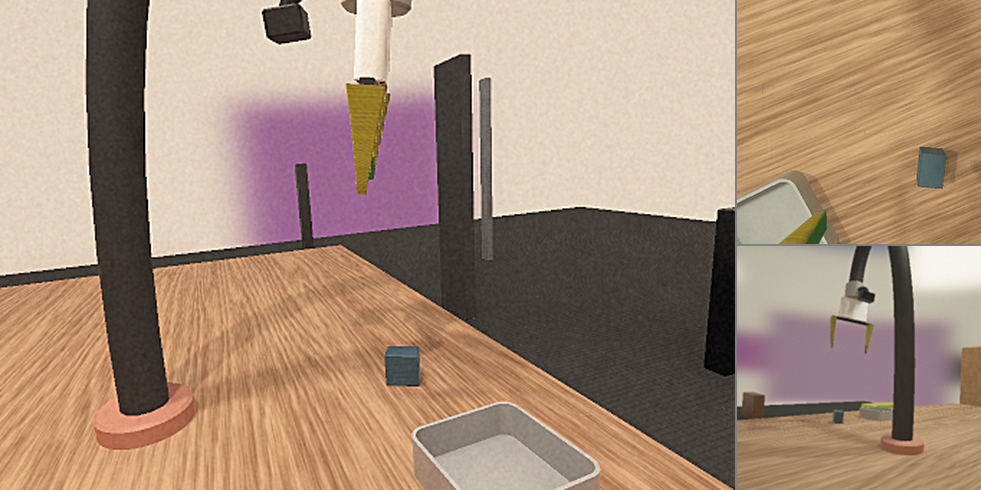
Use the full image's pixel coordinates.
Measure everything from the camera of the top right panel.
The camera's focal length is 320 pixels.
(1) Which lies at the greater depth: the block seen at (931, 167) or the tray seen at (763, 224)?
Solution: the tray
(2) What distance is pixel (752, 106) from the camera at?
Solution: 36.9 centimeters
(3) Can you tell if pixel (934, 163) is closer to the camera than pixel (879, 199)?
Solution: yes
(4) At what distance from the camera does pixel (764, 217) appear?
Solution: 37.7 centimeters
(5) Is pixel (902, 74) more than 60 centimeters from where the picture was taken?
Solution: no
